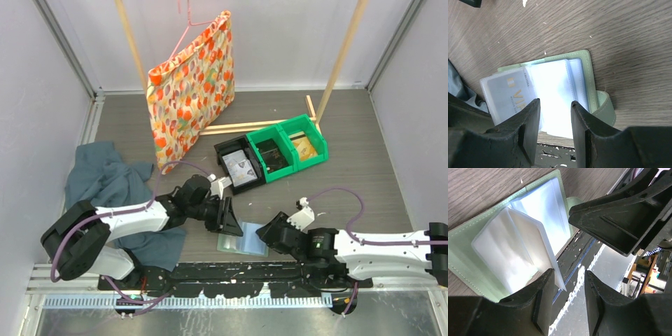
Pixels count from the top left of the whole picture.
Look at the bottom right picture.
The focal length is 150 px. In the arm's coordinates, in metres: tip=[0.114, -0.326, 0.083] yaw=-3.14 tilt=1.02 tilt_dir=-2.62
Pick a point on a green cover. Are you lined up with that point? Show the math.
Green cover: at (450, 255)
Where the gripper would land if lowered straight down: (536, 258)
Gap right in the image: about -0.070 m
Gap up in the image: about 0.025 m
Image right, in the arm's axes = (cos(yaw), sin(yaw)) = (cos(-3.14), sin(-3.14)) = (-1.000, -0.002)
Image up, in the arm's axes = (-sin(yaw), cos(yaw)) = (0.002, -1.000)
Move = gap right * image right + gap up * image up = -0.070 * (-1.000, -0.002) + 0.025 * (0.002, -1.000) = (0.070, -0.025) m
Target = tip + move = (0.114, -0.326) + (0.070, -0.025) = (0.184, -0.351) m
Length of the move = sqrt(0.070^2 + (-0.025)^2) = 0.074 m
Lined up (within 0.02 m)? 0.074 >= 0.02, so no
